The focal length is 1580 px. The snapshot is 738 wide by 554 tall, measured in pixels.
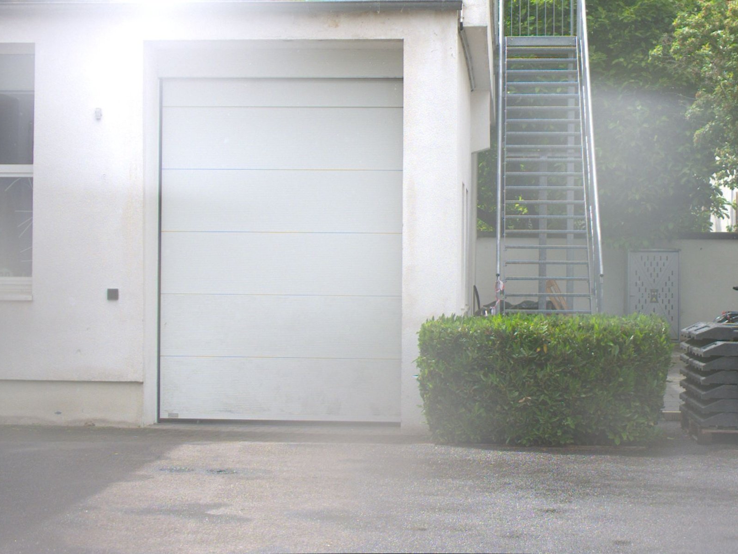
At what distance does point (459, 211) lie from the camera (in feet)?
47.9

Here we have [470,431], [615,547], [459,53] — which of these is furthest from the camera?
[459,53]

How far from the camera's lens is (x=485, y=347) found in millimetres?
12670

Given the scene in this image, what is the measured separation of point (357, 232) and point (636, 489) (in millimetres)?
5412

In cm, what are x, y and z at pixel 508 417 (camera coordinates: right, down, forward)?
(111, 111, 1261)

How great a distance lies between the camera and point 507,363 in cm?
1266

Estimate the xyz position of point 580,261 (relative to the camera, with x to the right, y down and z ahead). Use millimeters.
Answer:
(3101, -232, 23083)

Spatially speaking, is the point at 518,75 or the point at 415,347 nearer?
the point at 415,347

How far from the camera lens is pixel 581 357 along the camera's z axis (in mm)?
12545

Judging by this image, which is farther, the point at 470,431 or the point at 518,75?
the point at 518,75

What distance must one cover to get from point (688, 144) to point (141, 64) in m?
12.7

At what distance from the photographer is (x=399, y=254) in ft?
50.6

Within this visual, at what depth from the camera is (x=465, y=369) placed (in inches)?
500

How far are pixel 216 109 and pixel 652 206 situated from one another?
36.4 ft

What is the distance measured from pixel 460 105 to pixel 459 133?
0.26 meters

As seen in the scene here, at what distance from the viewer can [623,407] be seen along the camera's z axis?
12.5m

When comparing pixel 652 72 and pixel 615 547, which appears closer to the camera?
pixel 615 547

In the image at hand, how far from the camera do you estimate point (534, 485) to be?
10787mm

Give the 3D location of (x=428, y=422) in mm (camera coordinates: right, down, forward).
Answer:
(552, 1340, 14672)

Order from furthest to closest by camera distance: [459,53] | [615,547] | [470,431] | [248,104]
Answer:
[248,104] > [459,53] > [470,431] > [615,547]

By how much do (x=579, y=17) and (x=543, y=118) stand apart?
6.06 ft

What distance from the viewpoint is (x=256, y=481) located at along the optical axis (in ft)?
34.6

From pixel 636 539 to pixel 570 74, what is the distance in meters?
14.2
